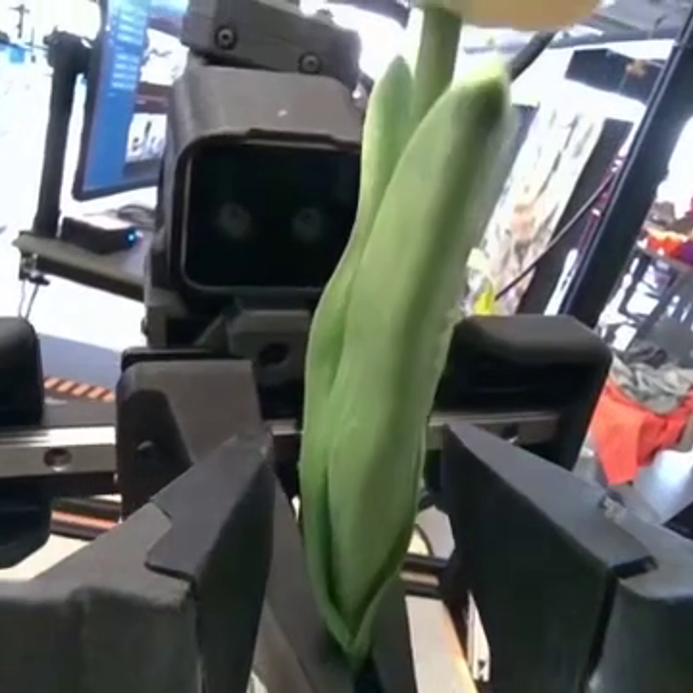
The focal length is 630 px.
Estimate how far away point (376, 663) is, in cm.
9.6
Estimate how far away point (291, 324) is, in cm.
14.6
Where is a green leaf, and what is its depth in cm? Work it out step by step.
Pixel: (378, 330)
Edge pixels: (341, 345), (440, 370)
Size in pixels = sqrt((440 - 341)^2 + (370 - 345)^2) = 102 px
True size ≈ 1.4 cm
Distance from the camera = focal length * true size / size in pixels = 630 * 1.4 / 102 = 8.6 cm
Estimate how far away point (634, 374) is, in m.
2.666
